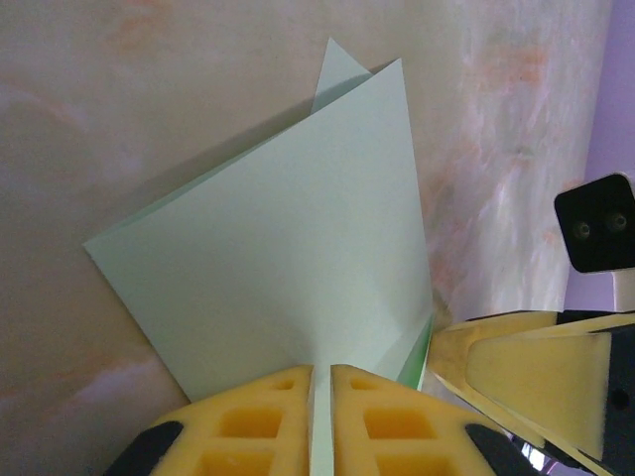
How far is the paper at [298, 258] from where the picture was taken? 0.093 meters
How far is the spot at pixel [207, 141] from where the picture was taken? 0.069 meters
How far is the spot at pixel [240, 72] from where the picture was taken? 0.072 meters
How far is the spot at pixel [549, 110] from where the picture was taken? 0.275 meters
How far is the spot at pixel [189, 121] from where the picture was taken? 0.065 meters
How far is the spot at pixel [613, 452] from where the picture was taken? 0.108 meters
